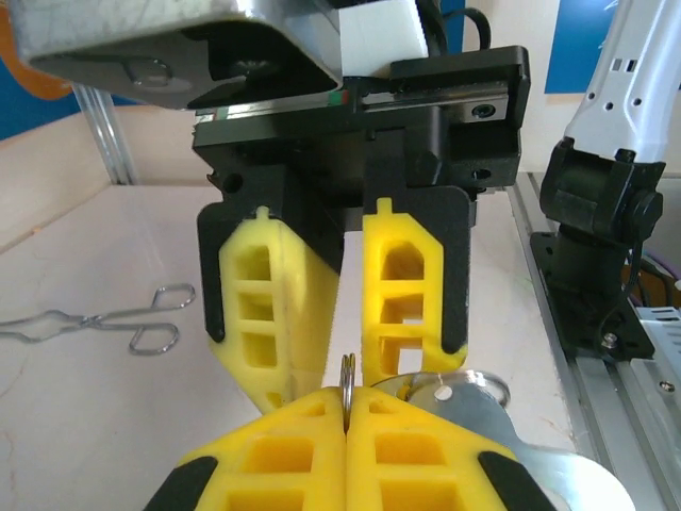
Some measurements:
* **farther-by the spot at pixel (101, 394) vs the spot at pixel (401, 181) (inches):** 10
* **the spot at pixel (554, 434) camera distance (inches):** 12
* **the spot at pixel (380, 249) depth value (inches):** 4
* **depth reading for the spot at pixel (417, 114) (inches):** 4
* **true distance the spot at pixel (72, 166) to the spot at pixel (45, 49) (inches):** 32
